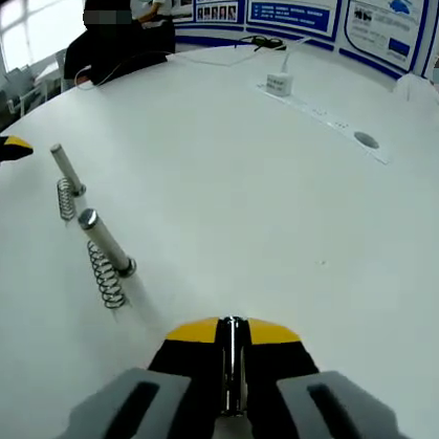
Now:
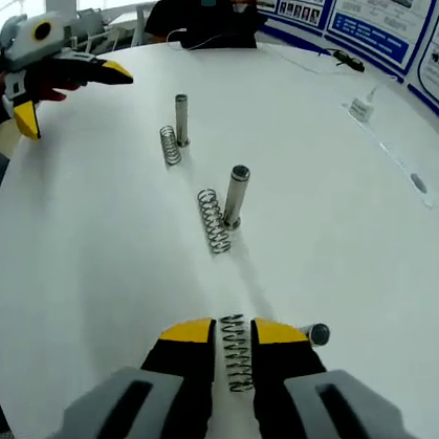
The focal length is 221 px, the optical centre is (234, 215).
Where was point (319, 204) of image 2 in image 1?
[232, 211]
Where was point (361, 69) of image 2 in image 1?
[283, 48]
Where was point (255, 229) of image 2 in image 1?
[154, 268]
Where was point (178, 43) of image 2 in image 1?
[89, 82]
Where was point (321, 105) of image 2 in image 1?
[232, 95]
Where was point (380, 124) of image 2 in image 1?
[305, 92]
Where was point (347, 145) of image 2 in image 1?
[265, 127]
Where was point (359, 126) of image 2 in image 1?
[282, 102]
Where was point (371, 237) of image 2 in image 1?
[312, 227]
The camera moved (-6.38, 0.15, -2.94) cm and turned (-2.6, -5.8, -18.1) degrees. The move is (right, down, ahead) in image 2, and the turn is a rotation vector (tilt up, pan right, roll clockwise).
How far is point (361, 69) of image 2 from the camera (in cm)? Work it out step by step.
Match in image 1: (283, 48)
Lens distortion: too large to triangulate
Depth by eye ≈ 66.9 cm
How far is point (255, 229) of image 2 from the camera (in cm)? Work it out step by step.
Match in image 1: (154, 268)
Lens distortion: too large to triangulate
Depth by eye ≈ 17.6 cm
